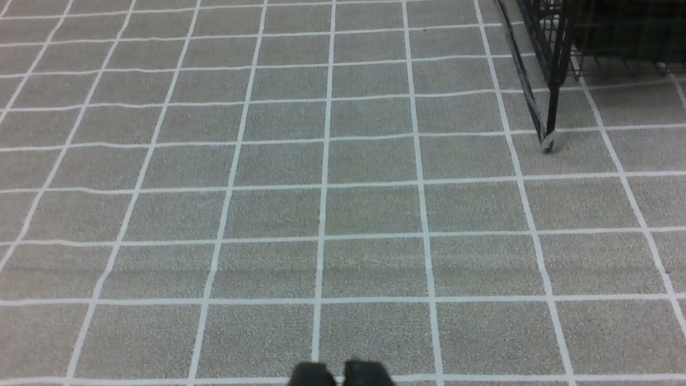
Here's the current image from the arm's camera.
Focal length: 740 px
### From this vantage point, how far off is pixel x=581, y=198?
Pixel x=581, y=198 sits about 35.2 centimeters away.

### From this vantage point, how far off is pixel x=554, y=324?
Pixel x=554, y=324 sits about 29.6 centimeters away.

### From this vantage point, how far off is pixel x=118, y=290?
Pixel x=118, y=290 sits about 32.0 centimeters away.

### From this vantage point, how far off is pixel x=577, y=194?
Pixel x=577, y=194 sits about 35.5 centimeters away.

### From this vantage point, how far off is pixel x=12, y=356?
Pixel x=12, y=356 sits about 29.4 centimeters away.

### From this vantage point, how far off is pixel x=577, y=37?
Pixel x=577, y=37 sits about 36.5 centimeters away.

